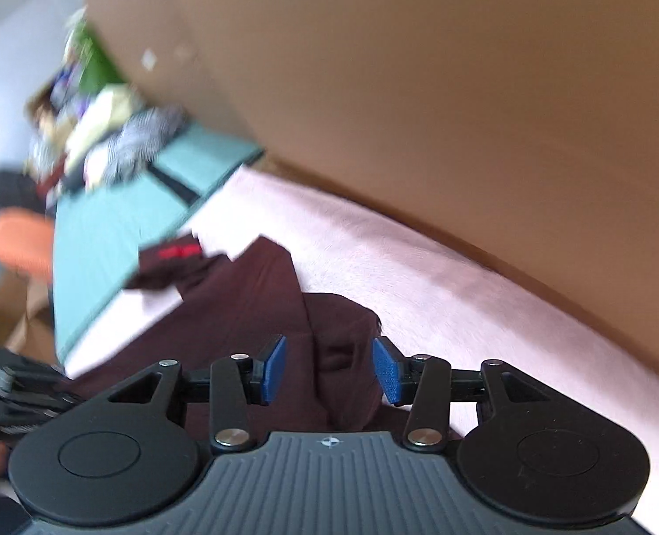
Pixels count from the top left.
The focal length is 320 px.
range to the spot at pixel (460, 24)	0.110m
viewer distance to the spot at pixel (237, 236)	0.406m
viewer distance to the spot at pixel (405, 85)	0.171m
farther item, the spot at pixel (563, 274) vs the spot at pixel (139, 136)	the spot at pixel (139, 136)
